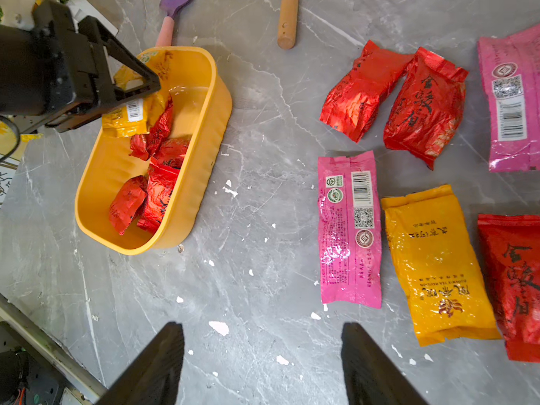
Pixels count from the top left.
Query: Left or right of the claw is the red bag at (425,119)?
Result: Right!
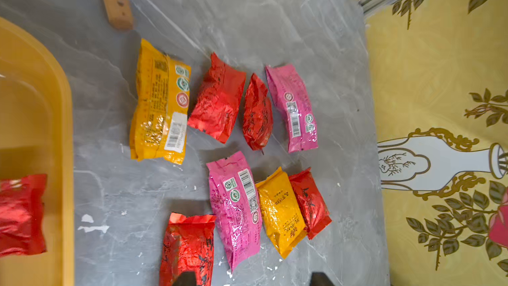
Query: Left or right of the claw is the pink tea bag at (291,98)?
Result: Right!
